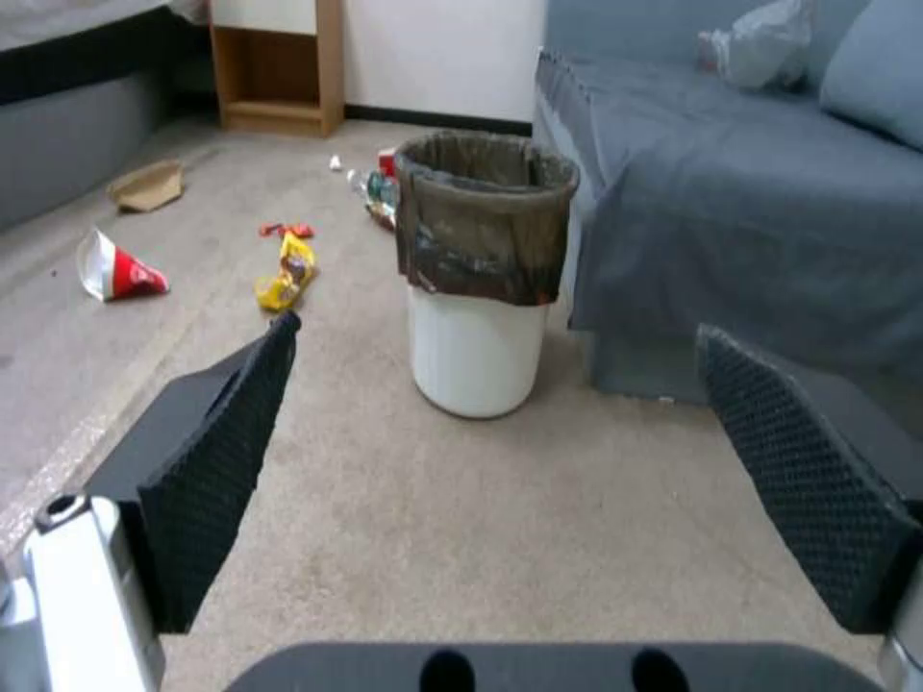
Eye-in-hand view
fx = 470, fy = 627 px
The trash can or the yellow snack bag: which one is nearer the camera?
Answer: the trash can
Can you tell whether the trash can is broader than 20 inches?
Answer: no
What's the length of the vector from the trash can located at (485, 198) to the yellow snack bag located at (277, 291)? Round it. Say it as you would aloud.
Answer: eighteen inches
